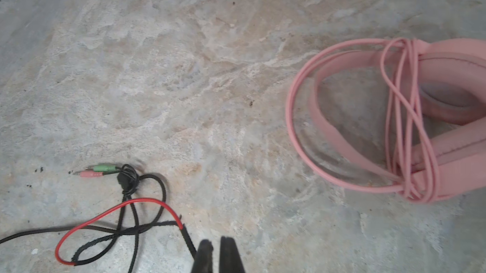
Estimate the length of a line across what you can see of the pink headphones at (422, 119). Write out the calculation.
Real size ≈ 16.3 cm
Endpoints: (421, 202), (423, 41)
Apparent size = √((423 − 421)² + (202 − 41)²) = 161 px
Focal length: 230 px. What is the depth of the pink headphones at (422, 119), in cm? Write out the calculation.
Distance = focal length × real size / apparent size = 230 × 16.3 / 161 = 23.3 cm
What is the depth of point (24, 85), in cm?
38.6
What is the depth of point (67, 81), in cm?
37.8
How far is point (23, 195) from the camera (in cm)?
33.4
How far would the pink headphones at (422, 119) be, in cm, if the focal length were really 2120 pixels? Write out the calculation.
Distance = focal length × real size / apparent size = 2120 × 16.3 / 161 = 214.6 cm
